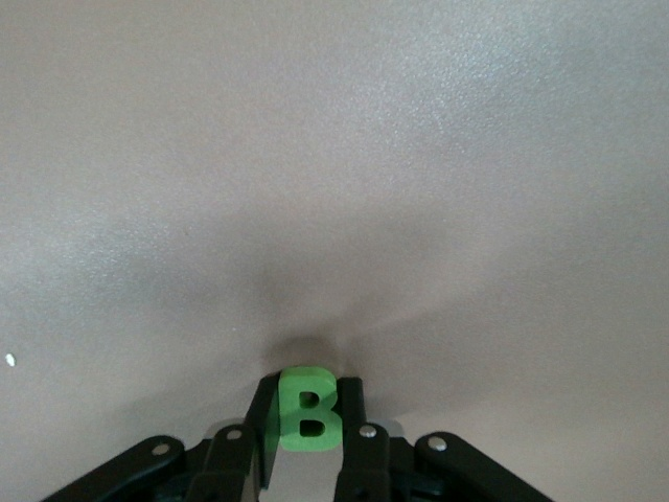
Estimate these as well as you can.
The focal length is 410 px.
The depth gap between the point at x=244, y=448 and the farther point at x=216, y=210 is 3.6 cm.
Out of the point at x=75, y=474 and the point at x=500, y=476, closest to the camera is the point at x=500, y=476.
The point at x=243, y=236 lies at roughly 14.8 cm from the camera.
Relative to the camera, the point at x=520, y=26 sits at a depth of 13.4 cm.
The point at x=83, y=319 lies at roughly 15.5 cm from the camera.
